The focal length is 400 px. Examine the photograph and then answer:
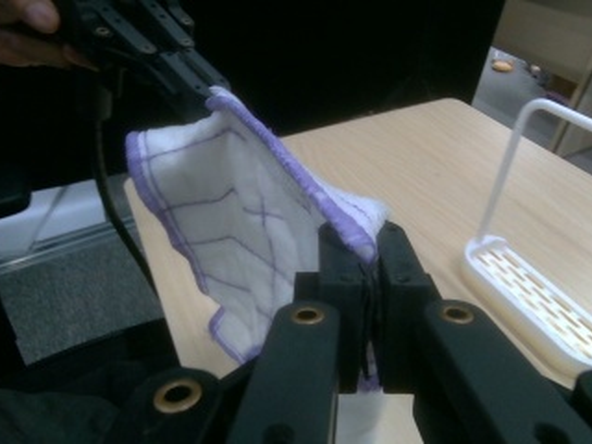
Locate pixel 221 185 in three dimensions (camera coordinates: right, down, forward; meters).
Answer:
(-0.030, -0.015, 0.165)

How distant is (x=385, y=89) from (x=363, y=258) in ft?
5.234

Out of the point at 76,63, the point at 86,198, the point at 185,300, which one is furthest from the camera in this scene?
the point at 86,198

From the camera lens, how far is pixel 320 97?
1.429m

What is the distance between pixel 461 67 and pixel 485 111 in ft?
2.276

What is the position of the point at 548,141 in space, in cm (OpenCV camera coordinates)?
(116.2, -37.0, 177.3)

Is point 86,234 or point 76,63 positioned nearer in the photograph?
point 76,63

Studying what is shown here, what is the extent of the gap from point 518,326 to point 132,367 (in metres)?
0.429

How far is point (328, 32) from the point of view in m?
1.291

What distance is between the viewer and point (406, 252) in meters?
0.088

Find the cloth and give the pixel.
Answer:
(243, 230)

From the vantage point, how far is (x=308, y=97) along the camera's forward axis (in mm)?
1404

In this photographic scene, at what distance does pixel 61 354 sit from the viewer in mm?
529

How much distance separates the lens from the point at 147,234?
46.0cm

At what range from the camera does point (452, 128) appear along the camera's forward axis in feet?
2.125

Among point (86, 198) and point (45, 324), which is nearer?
point (45, 324)

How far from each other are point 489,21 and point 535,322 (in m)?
1.260

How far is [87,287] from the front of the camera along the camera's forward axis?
4.052 ft
